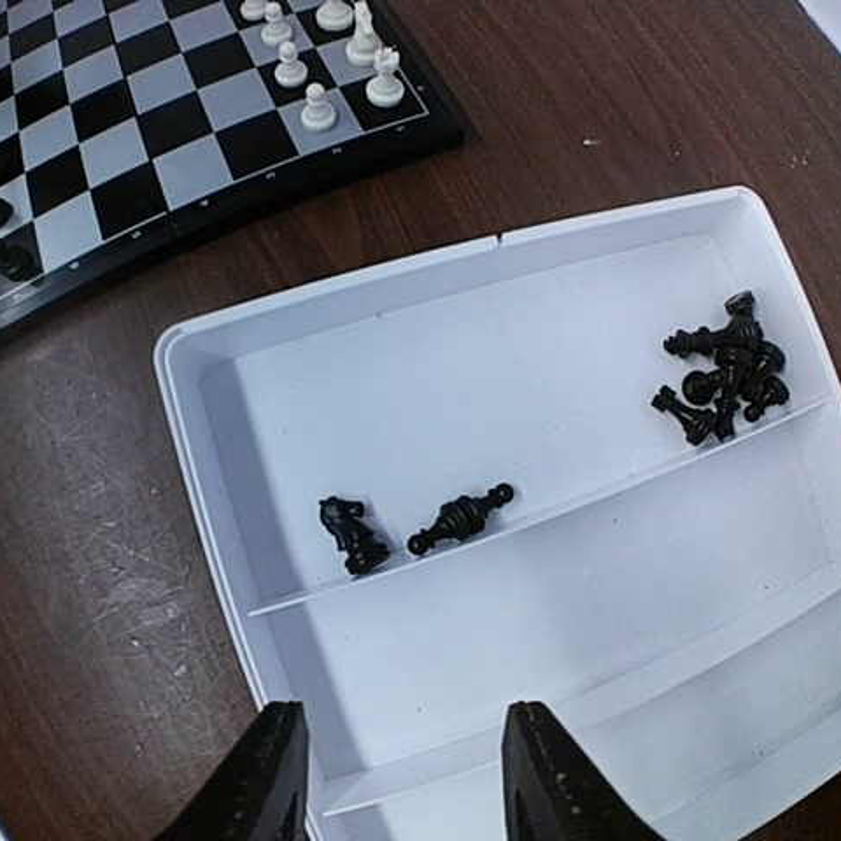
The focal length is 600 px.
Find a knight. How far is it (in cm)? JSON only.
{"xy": [354, 531], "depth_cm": 21.9}
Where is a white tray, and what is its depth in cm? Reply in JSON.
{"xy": [232, 456], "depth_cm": 23.2}
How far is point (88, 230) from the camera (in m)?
0.23
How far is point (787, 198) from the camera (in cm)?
27.7
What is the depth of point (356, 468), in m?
0.23
